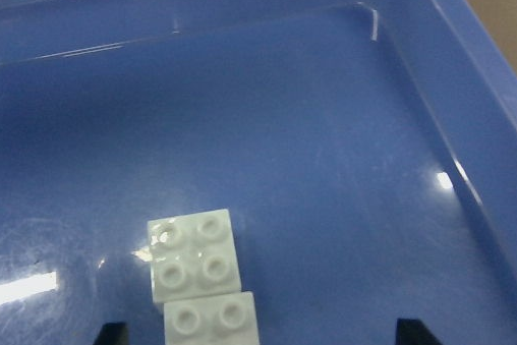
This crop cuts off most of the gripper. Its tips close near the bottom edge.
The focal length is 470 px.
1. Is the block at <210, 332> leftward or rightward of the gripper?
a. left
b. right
a.
